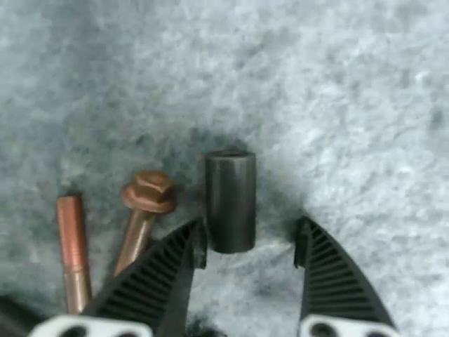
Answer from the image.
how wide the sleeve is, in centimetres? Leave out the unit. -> 1.9
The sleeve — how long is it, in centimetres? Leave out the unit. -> 4.0
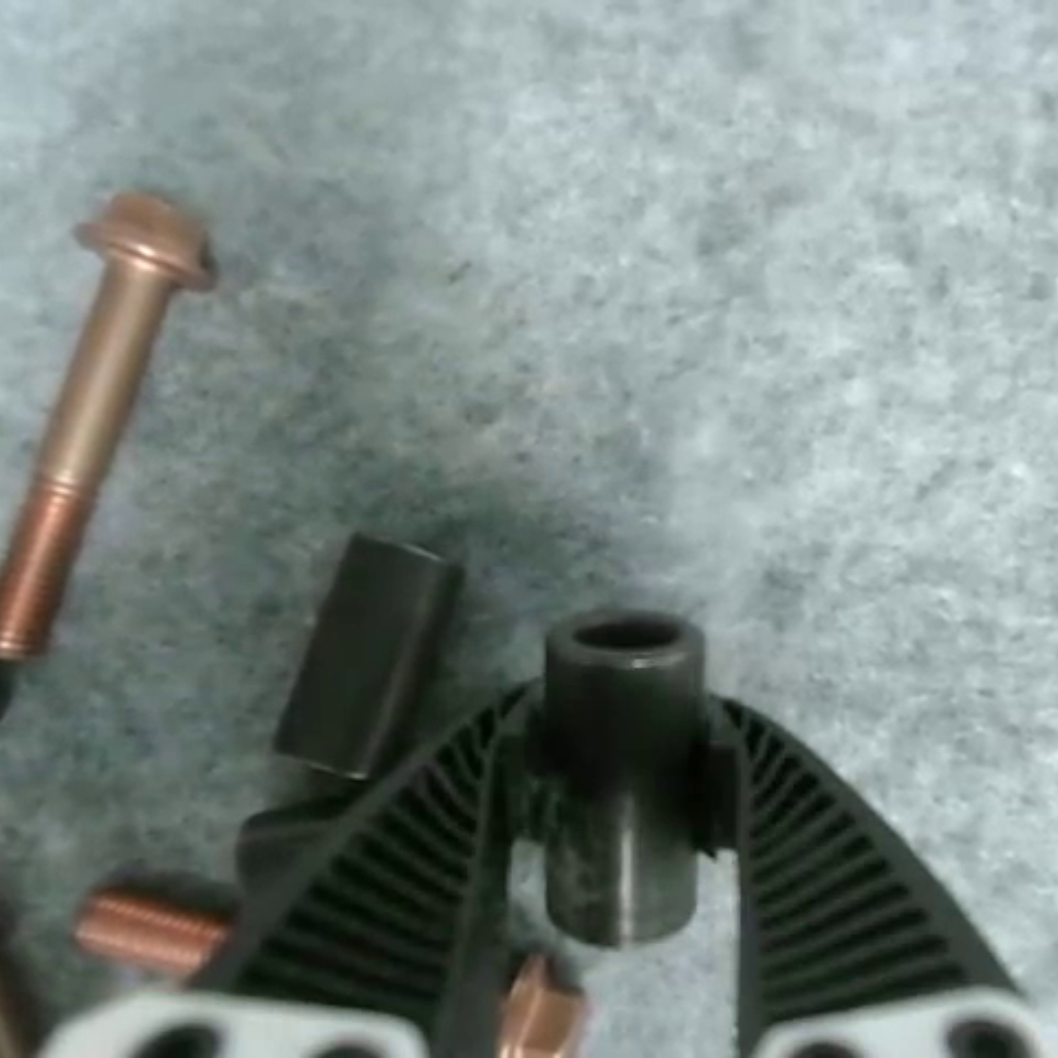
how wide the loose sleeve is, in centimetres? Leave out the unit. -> 1.7
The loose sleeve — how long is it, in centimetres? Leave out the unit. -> 3.3
